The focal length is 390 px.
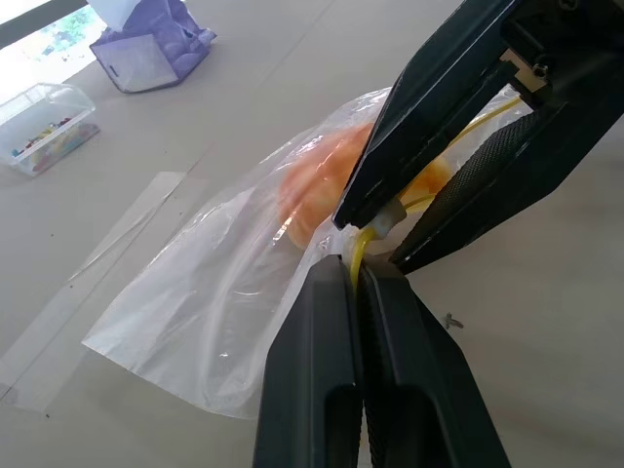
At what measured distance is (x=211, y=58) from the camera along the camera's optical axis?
1.648 ft

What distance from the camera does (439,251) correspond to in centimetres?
9.6

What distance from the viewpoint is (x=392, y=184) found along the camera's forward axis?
0.093 m

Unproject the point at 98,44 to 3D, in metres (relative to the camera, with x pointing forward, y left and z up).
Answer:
(0.465, 0.258, 0.241)

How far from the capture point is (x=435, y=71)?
3.18 inches

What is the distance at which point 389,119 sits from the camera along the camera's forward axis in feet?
0.278

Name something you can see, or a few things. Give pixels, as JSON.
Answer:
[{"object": "clear plastic bag", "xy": [205, 303]}]

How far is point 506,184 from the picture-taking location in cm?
8.9

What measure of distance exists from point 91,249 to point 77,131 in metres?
0.227

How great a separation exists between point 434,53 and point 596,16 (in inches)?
1.30

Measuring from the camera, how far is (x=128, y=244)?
0.274m

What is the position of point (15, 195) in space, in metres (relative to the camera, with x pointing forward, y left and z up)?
(0.386, 0.299, 0.045)

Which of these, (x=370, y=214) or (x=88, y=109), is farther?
(x=88, y=109)

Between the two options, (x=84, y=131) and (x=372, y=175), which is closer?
(x=372, y=175)

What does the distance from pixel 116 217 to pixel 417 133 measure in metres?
0.282

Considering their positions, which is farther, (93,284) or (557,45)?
(93,284)

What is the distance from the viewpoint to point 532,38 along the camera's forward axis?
0.262 ft

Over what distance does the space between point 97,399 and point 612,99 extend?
0.227m
